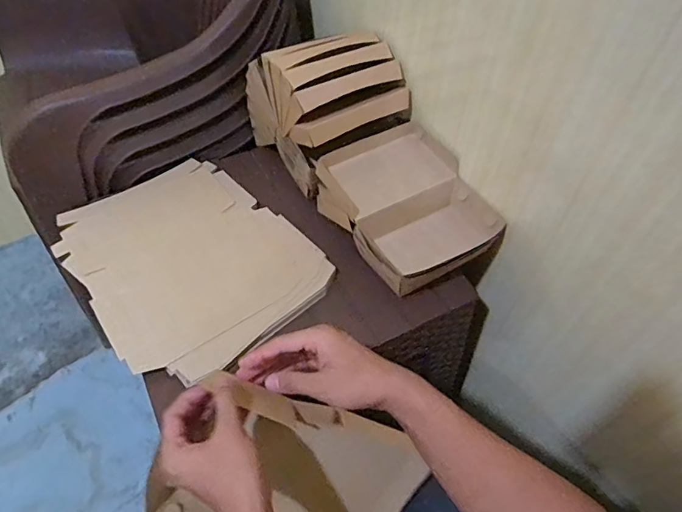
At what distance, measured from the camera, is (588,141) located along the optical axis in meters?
0.516

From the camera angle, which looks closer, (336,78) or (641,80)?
(641,80)

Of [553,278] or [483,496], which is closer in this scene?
[483,496]

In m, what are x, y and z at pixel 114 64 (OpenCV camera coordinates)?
(-0.516, -0.437, 1.102)

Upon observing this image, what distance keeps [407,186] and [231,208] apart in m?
0.276

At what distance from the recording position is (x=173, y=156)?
0.871 m

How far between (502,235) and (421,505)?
1.232 ft

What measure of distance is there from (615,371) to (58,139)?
33.48 inches

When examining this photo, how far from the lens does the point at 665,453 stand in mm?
576

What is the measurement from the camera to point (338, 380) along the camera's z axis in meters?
0.463

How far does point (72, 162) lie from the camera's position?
76.5 centimetres

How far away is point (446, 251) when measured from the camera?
69.2 cm

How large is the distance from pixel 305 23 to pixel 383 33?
25.6cm

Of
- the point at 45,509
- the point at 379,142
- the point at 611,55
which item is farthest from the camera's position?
the point at 45,509

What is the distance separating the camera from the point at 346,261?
69.4 centimetres

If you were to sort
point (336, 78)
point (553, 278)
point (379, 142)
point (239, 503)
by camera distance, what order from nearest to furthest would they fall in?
point (239, 503) → point (553, 278) → point (336, 78) → point (379, 142)

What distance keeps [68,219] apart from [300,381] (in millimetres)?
493

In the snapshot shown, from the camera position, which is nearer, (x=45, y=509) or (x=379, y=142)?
(x=379, y=142)

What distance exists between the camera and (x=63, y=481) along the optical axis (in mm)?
1085

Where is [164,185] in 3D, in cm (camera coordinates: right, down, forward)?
(-29.0, -11.5, 79.1)

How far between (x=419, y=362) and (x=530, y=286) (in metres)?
0.189

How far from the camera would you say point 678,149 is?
43.6 centimetres

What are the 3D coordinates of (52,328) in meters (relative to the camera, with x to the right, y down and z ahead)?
(-0.792, 0.200, 1.324)
